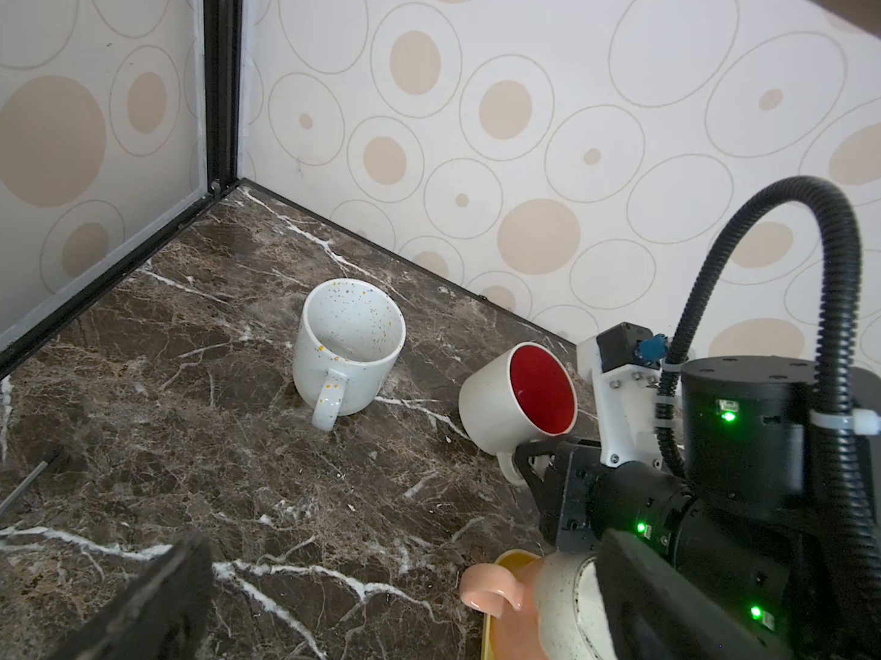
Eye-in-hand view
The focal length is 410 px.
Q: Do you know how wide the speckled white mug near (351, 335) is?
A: approx. 7.9 cm
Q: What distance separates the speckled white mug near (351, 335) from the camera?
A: approx. 41.8 cm
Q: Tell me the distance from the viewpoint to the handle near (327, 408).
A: approx. 30.3 cm
